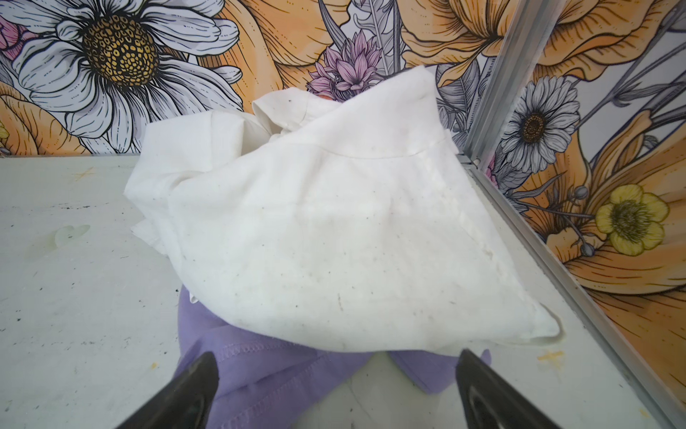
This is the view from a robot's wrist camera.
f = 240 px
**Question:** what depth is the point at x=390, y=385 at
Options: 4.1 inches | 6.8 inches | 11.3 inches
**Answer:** 6.8 inches

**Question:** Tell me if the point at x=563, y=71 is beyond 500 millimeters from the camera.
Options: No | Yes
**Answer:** No

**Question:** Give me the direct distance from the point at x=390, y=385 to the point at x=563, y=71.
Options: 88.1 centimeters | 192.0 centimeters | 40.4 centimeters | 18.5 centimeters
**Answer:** 40.4 centimeters

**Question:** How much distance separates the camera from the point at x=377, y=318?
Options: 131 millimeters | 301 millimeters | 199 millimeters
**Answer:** 131 millimeters

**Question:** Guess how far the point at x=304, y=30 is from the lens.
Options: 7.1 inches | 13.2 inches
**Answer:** 13.2 inches

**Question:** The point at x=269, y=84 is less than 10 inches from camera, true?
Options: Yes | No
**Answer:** No

